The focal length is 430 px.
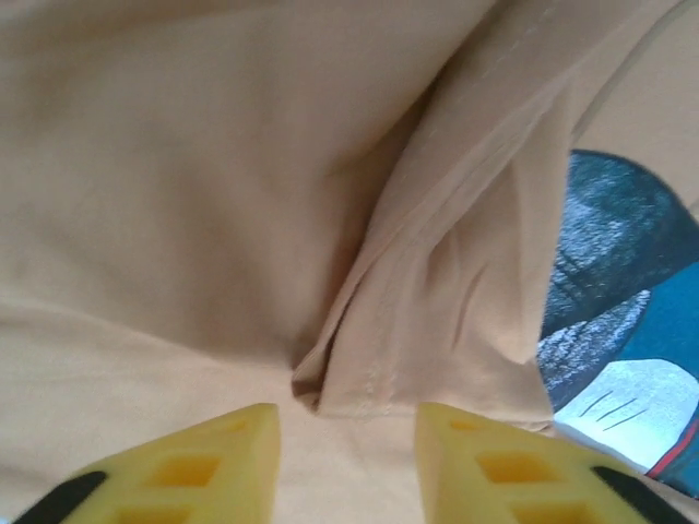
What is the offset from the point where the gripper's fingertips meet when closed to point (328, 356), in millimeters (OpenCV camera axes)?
(-5, -10, 21)

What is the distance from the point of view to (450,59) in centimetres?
8.5

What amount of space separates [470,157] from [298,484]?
11.7cm

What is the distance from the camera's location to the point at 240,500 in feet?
0.218

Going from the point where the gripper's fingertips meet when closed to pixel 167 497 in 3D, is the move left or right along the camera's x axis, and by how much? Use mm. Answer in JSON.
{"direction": "left", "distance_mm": 25}

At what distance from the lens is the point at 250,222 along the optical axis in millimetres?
96

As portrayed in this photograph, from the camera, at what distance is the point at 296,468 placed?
13.9 centimetres

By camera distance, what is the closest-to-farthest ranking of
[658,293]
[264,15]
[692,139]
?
[264,15], [692,139], [658,293]

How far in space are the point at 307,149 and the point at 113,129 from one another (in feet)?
0.126

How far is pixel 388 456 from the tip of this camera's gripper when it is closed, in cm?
5.9

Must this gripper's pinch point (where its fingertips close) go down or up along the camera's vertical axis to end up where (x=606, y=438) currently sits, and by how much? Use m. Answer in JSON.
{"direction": "down", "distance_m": 0.027}

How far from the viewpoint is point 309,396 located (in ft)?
0.400

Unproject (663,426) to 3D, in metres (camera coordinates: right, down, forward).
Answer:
(0.113, 0.057, 0.150)

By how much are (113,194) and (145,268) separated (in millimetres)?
18

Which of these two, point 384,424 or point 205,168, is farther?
point 384,424

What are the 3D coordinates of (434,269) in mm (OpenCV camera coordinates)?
(23, 1, 108)

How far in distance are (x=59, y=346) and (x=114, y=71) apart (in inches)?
2.68

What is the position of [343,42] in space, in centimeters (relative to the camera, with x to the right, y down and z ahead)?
(0.0, -4.2, 8.1)

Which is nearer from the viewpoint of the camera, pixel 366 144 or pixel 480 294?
pixel 366 144

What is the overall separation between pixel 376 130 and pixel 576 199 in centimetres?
5.3

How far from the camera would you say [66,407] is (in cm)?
11.4

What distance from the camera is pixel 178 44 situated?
78 mm

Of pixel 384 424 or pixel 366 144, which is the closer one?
pixel 366 144

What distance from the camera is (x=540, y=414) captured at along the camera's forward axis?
0.136 m

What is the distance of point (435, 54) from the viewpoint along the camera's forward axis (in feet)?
0.276

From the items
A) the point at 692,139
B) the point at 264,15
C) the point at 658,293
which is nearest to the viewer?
the point at 264,15

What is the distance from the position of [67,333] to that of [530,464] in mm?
105
